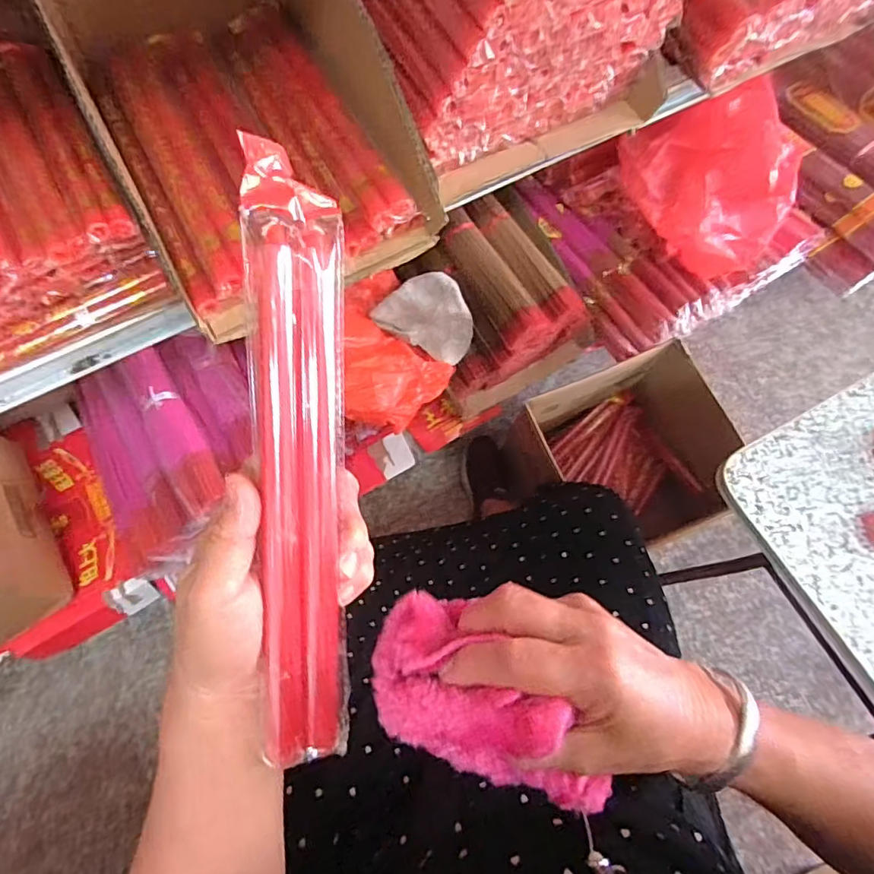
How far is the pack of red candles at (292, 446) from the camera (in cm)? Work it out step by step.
Edges: (284, 150), (296, 766)
Real size ≈ 28.5 cm
Apparent size = √((296 − 284)² + (766 − 150)²) = 616 px
Focal length ≈ 540 px
Depth = focal length × real size ÷ apparent size = 540 × 28.5 ÷ 616 = 25.0 cm
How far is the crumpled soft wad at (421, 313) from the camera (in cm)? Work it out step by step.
Edges: (378, 303), (467, 354)
Real size ≈ 17.8 cm
Apparent size = √((467 − 378)² + (354 − 303)²) = 103 px
Depth = focal length × real size ÷ apparent size = 540 × 17.8 ÷ 103 = 93.3 cm
